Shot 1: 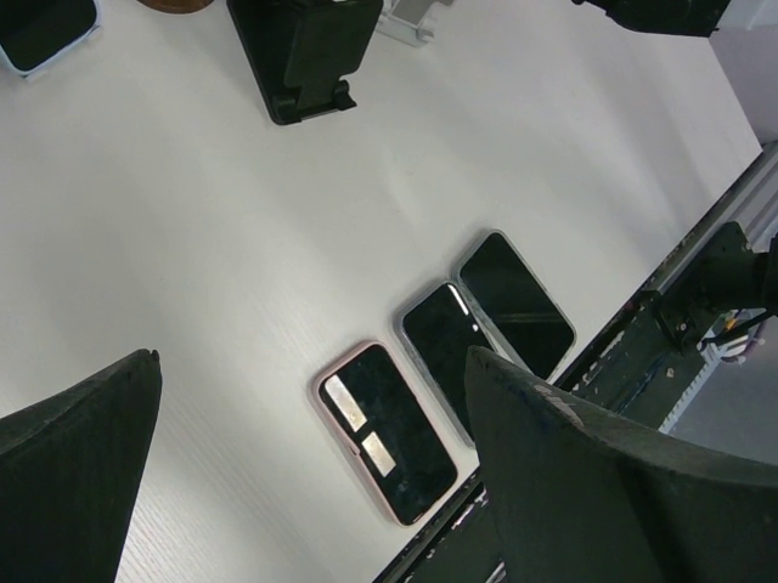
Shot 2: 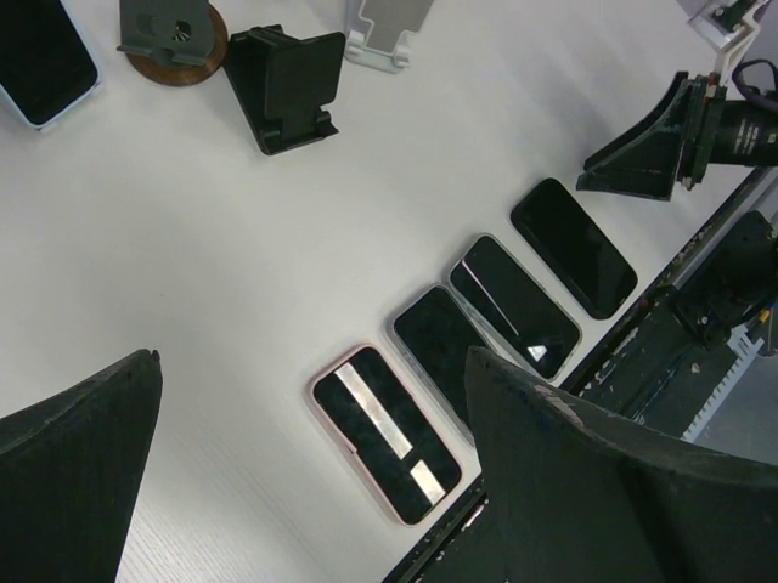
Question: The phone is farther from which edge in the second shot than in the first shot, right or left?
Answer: left

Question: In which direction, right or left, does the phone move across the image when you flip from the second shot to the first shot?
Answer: left

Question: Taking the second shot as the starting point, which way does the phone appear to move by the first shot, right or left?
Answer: left

